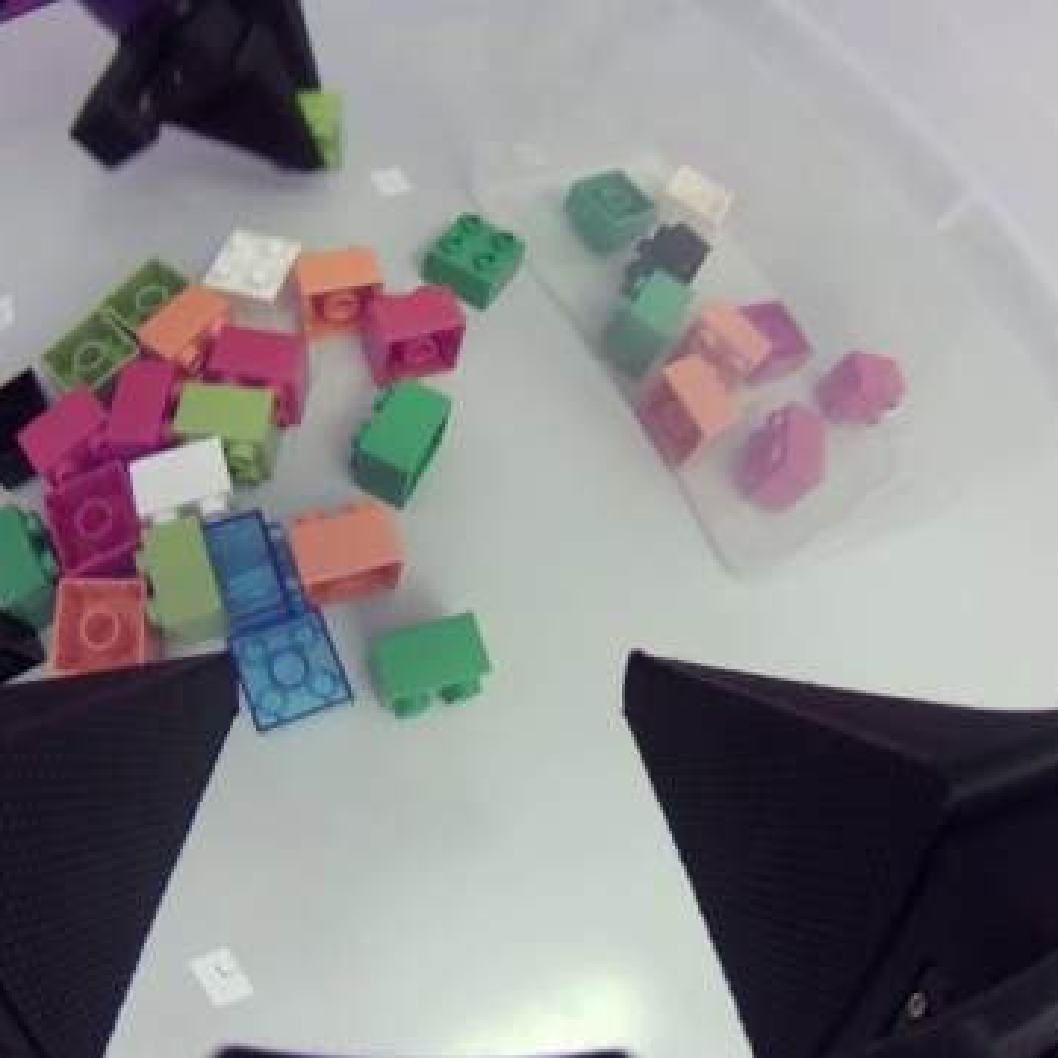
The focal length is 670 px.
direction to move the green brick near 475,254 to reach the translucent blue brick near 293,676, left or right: left
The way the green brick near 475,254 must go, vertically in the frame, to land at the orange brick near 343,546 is down.
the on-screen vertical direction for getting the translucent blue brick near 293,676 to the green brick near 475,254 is up
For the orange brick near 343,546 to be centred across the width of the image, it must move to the right.
